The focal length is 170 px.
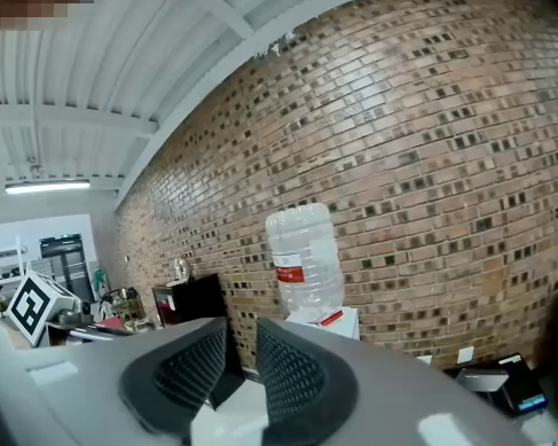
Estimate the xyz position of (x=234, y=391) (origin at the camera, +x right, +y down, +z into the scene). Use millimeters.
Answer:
(-296, 1381, 1029)

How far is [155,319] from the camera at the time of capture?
79.40 inches

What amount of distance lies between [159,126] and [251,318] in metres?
2.217

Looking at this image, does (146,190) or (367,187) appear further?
(146,190)

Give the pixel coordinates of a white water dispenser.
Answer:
(333,323)

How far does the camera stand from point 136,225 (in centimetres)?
199.4

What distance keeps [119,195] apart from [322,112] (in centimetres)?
341.1

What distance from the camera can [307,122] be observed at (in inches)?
34.53

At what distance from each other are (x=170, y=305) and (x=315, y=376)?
4.065 feet

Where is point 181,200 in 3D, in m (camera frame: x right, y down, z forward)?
(-0.869, -0.220, 1.403)

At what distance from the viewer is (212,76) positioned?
110.6 centimetres

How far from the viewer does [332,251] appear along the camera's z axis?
596 millimetres

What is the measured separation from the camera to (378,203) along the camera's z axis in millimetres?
775

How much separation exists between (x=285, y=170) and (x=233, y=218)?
475mm

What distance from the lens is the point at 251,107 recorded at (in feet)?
3.304

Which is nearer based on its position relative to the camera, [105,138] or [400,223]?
[400,223]

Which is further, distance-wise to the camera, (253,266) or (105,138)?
(105,138)

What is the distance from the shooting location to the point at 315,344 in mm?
76
